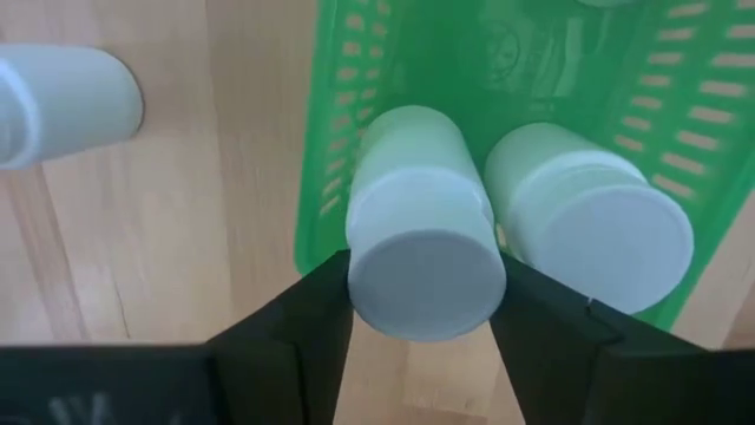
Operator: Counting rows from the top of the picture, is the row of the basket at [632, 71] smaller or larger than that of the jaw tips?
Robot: Smaller.
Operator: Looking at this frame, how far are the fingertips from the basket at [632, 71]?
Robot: 4.4 in.
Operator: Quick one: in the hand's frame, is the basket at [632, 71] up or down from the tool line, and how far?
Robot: Up: 2.2 in.
